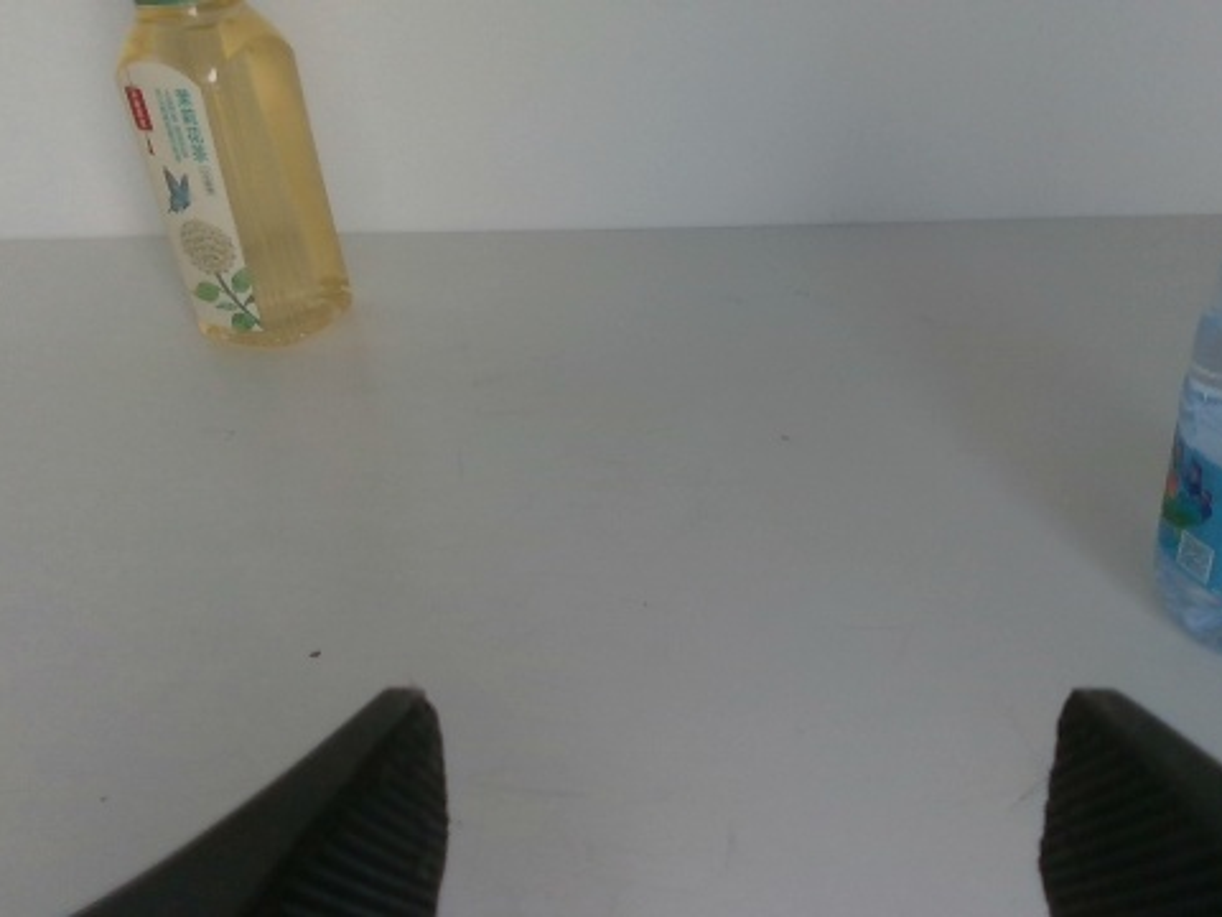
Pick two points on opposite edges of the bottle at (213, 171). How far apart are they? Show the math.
Actual span ≈ 6.9 cm
Edges: (157, 185), (315, 147)
Span in the image = √((315 - 157)² + (185 - 147)²) = 163 px
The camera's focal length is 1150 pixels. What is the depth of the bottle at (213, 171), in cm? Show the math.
Distance = focal length · actual span / span in the image = 1150 · 6.9 / 163 = 48.7 cm
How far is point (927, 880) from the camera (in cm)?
28.0
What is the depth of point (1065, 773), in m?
0.112
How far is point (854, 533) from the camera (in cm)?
39.4
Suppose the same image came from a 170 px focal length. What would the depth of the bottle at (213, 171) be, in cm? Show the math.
Distance = focal length · actual span / span in the image = 170 · 6.9 / 163 = 7.2 cm
